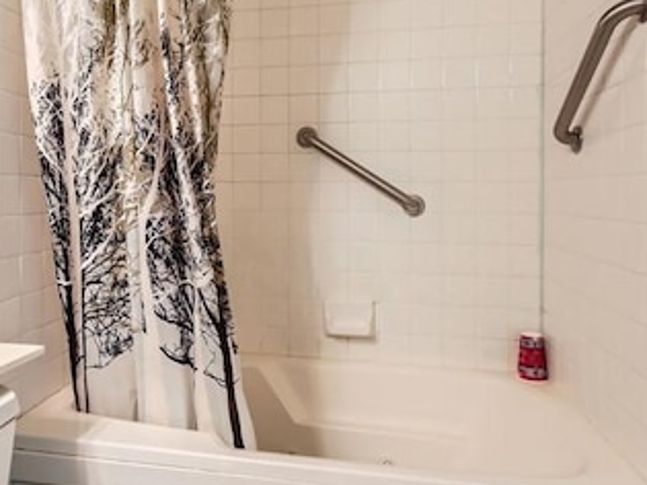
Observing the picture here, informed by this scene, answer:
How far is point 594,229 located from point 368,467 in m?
0.83

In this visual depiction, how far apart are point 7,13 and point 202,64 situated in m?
0.54

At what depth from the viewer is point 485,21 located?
5.87 ft

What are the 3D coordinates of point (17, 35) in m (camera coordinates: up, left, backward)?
(0.54, 0.80, -1.21)

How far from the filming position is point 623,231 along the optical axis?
49.3 inches

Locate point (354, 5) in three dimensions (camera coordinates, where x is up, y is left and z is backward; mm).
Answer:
(851, -98, -1818)

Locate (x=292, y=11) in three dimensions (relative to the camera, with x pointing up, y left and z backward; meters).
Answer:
(0.85, 0.12, -1.84)

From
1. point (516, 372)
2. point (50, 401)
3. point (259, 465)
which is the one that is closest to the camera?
point (259, 465)

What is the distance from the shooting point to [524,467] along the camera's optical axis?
1557mm

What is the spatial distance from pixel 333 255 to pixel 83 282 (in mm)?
940

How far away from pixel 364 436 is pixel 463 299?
0.58 meters

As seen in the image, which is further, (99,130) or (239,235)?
(239,235)

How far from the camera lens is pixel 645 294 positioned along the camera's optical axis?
1.15 m

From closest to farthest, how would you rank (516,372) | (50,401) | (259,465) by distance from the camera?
(259,465) < (50,401) < (516,372)

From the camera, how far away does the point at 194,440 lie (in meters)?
1.16

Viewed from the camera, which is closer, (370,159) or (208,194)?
(208,194)

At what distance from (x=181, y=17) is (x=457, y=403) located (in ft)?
4.78

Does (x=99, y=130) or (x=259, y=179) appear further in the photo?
(x=259, y=179)

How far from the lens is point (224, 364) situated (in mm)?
1237

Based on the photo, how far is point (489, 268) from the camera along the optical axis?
185cm

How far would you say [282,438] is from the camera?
5.92 ft

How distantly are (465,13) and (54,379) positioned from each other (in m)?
1.74

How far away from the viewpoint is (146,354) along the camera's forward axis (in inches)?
48.3
